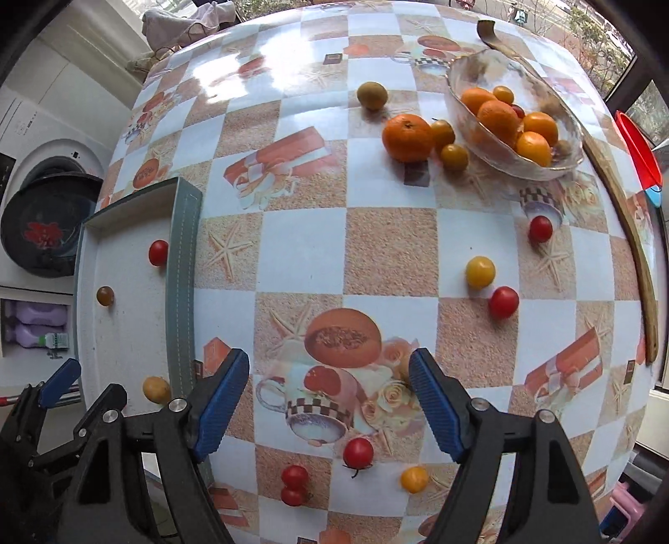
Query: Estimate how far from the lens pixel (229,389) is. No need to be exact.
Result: About 0.09 metres.
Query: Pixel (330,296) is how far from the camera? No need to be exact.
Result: It's 0.18 metres away.
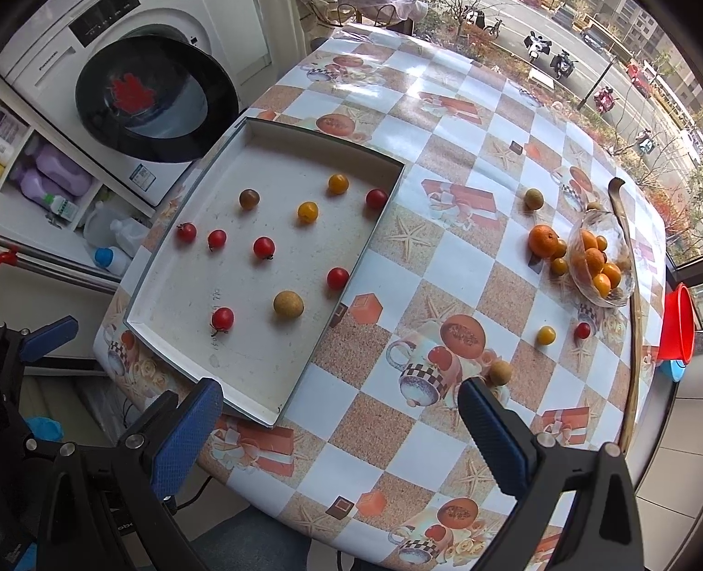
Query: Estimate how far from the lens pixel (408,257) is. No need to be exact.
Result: About 0.29 metres.
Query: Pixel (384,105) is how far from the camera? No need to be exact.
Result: It's 0.34 metres away.
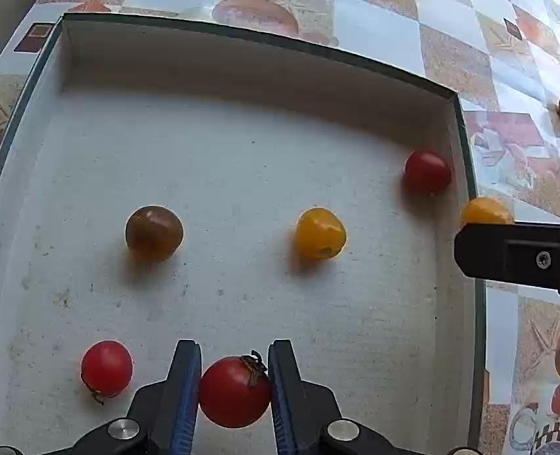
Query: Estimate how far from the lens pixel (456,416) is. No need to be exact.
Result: About 0.16 metres.
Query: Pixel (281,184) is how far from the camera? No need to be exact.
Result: It's 0.19 metres away.
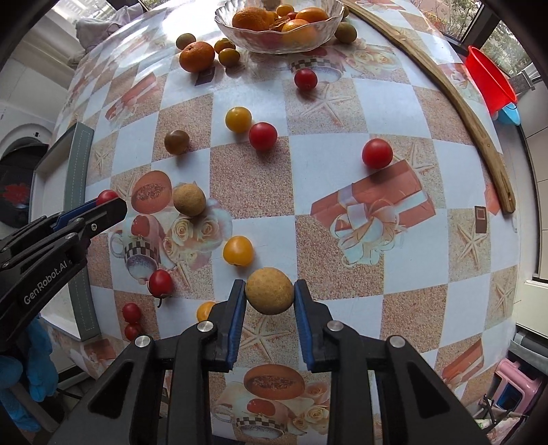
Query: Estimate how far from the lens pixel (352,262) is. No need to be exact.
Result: About 0.14 metres.
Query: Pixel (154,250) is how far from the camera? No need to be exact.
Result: It's 0.17 metres away.
